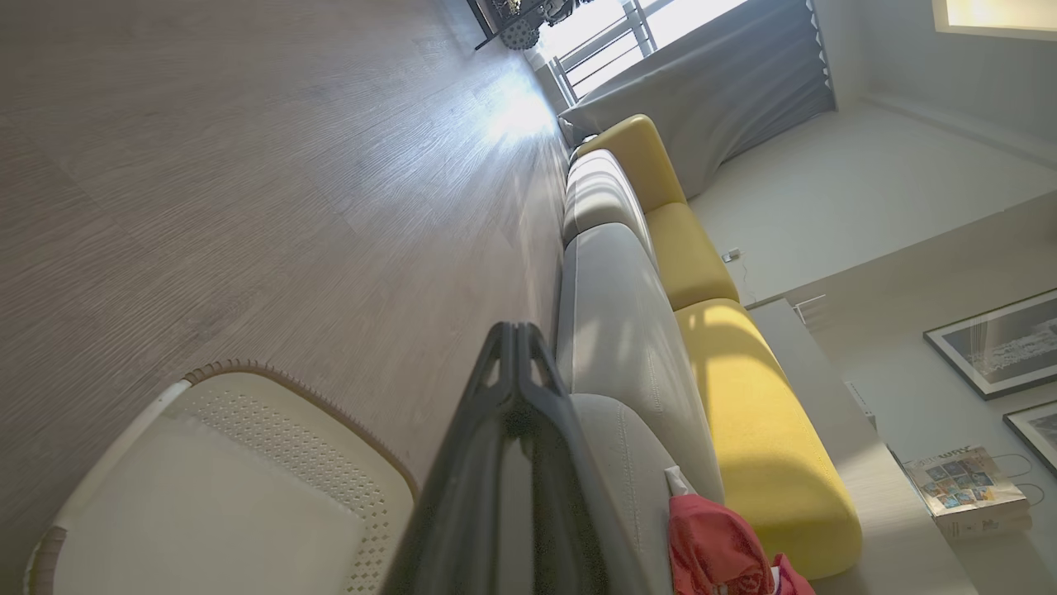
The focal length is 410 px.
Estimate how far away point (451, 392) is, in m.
0.82
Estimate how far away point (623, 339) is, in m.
1.15
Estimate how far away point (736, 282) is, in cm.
241.9
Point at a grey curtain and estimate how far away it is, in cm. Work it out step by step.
Position in the image: (709, 91)
Edges: (673, 42), (742, 151)
Apparent size = √((742 - 673)² + (151 - 42)²) = 129 px
Real size ≈ 111.0 cm
Depth = focal length · real size / apparent size = 410 · 111.0 / 129 = 352.8 cm
